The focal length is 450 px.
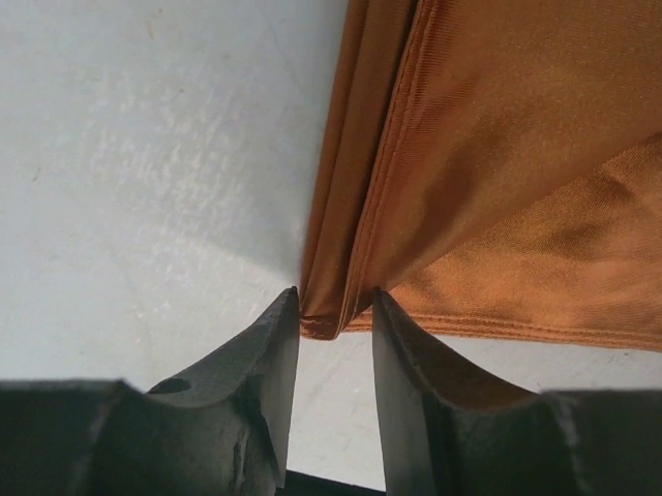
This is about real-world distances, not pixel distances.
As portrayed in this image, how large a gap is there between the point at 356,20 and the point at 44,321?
0.496 ft

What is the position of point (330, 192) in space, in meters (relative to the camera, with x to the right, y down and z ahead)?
(0.000, -0.016, 0.133)

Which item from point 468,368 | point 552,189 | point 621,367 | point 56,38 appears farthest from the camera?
point 621,367

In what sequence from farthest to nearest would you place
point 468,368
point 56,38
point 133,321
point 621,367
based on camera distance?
point 621,367 → point 133,321 → point 56,38 → point 468,368

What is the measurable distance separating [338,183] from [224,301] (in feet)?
0.21

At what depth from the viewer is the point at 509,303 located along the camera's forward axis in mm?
169

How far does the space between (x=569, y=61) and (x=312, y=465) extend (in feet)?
0.70

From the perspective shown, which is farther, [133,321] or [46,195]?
[133,321]

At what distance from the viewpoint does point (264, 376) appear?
0.08m

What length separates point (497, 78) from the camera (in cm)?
11.6

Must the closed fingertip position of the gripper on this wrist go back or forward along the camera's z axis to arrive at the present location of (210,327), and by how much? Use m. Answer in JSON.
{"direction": "forward", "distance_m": 0.022}

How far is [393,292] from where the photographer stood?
0.16m

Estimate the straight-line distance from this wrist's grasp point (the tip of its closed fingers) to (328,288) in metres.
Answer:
0.005

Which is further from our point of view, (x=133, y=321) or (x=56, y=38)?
(x=133, y=321)

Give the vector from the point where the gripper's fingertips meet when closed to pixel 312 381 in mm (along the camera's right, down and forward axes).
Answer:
(-9, 41, 44)

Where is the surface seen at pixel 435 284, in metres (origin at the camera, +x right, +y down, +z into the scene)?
(0.038, 0.013, 0.159)

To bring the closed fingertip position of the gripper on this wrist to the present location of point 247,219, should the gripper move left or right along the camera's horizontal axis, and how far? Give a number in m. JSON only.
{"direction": "left", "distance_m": 0.028}

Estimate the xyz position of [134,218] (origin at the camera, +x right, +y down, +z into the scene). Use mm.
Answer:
(-62, -9, 142)

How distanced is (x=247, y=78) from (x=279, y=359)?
0.241 ft

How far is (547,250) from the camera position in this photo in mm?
153

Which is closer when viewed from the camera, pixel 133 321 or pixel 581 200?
pixel 581 200

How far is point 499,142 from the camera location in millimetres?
125

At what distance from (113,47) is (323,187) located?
2.59 inches

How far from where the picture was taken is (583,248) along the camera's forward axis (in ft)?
0.50

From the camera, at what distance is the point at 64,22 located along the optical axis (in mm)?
109

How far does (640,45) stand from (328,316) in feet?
0.40

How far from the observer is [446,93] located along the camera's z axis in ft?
0.39
